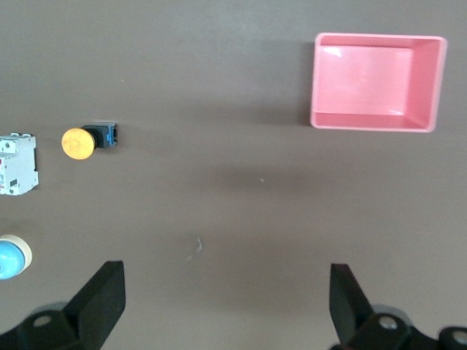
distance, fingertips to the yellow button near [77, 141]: 33.5 cm
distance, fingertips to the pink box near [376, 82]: 38.1 cm
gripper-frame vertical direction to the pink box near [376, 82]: up
